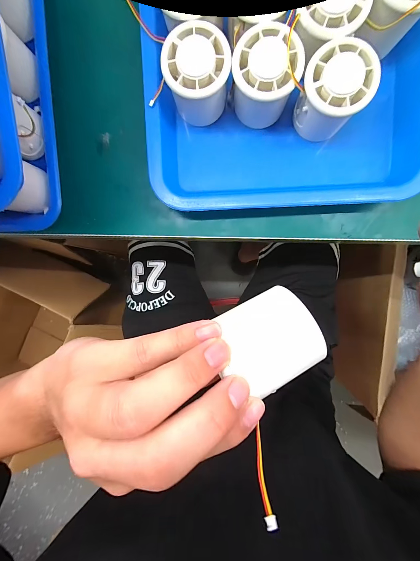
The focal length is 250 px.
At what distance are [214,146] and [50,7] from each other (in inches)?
8.99

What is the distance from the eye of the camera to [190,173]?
26.8 cm

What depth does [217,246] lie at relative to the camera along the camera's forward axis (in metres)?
1.006

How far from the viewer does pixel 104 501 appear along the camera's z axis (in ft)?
0.734

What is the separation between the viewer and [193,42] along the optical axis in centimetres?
20.0

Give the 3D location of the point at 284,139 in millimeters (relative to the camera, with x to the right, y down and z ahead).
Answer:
(77, -147, 257)

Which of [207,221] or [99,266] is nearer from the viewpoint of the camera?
[207,221]

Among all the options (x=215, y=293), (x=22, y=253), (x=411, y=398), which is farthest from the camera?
(x=215, y=293)

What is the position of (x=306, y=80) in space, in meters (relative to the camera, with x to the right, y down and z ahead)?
(0.078, -0.162, 0.200)

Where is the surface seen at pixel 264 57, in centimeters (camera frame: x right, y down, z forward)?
(4.4, -17.9, 19.8)

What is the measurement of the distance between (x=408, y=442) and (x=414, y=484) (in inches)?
1.53

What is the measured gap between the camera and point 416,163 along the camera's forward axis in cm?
22.6

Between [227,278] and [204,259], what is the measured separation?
12.5 cm

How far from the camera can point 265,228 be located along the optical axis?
0.884ft

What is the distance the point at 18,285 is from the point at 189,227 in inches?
23.58

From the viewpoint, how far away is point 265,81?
20.0 centimetres

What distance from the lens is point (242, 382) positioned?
0.116 meters

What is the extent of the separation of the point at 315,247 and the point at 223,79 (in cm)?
38.4

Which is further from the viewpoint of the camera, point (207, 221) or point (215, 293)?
point (215, 293)

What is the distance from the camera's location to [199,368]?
0.353 feet

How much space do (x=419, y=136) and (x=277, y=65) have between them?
0.144m

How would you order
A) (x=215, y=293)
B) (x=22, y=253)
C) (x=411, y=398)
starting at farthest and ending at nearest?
1. (x=215, y=293)
2. (x=22, y=253)
3. (x=411, y=398)
